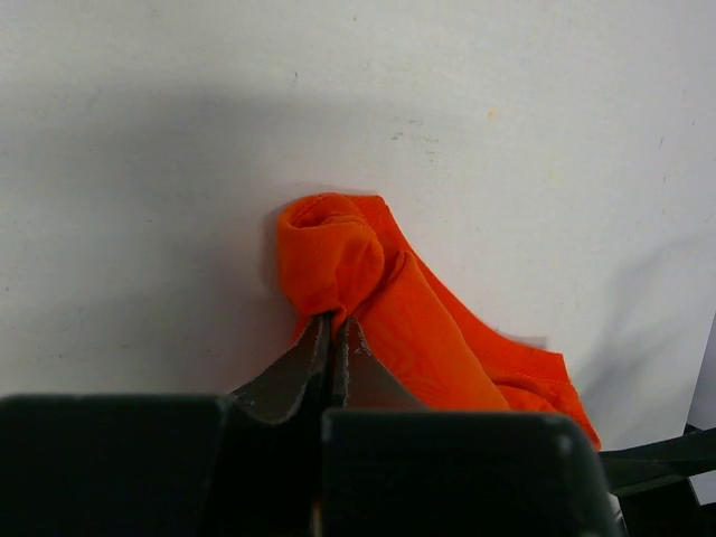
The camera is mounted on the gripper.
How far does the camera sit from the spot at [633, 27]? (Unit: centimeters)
27.2 centimeters
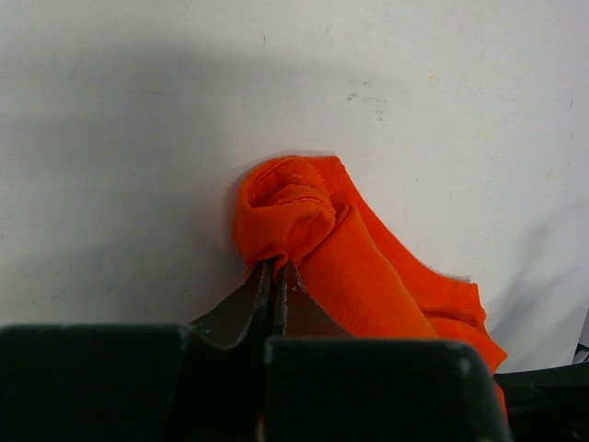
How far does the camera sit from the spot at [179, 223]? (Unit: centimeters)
12.9 centimeters
